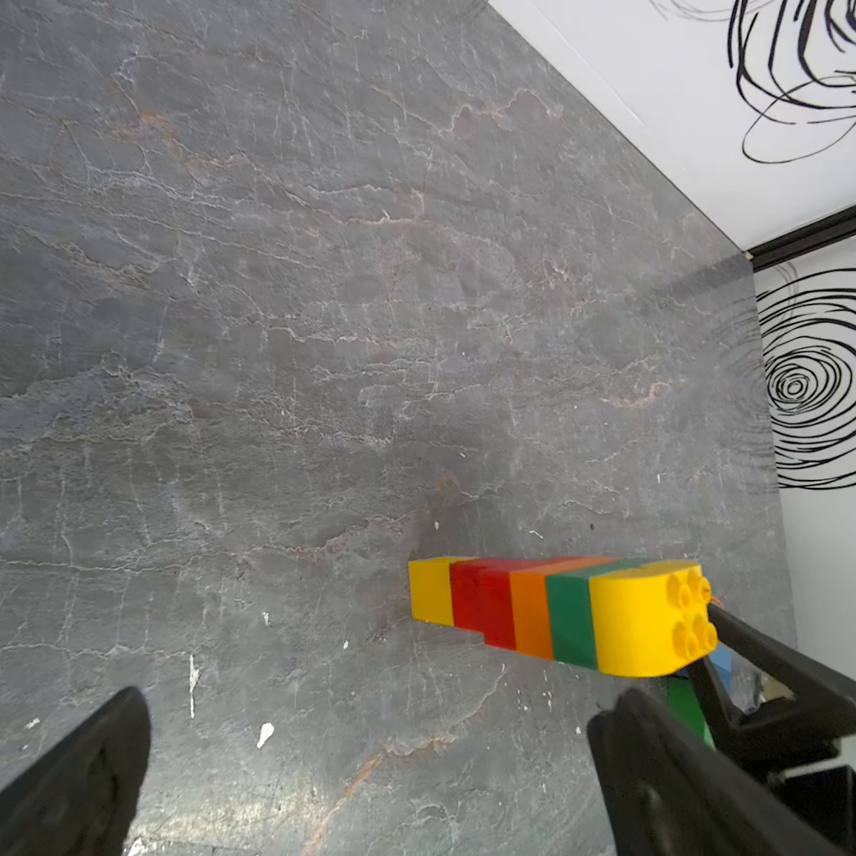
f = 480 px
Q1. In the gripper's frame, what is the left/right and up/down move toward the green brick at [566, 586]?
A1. 2.8 in right / 1.8 in down

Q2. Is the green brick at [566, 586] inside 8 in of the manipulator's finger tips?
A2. yes

